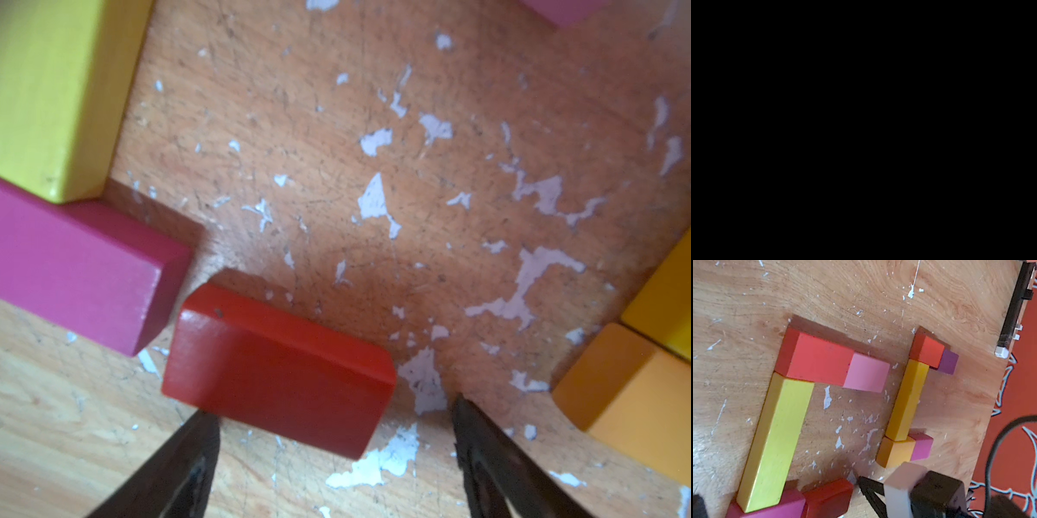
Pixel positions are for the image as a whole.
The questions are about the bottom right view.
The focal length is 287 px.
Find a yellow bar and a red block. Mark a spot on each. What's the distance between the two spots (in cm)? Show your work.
Yellow bar: at (777, 441), depth ≈ 19.8 cm
Red block: at (816, 360), depth ≈ 20.5 cm
Difference in the image plane ≈ 5.8 cm
Depth difference = 20.5 - 19.8 = 0.7 cm
Straight-line distance = √(difference in the image plane² + depth difference²) = √(5.8² + 0.7²) = 5.8 cm
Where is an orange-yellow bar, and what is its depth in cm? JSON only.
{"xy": [907, 400], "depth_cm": 32.9}
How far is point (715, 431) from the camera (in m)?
0.175
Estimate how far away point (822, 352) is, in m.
0.208
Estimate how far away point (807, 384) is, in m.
0.206
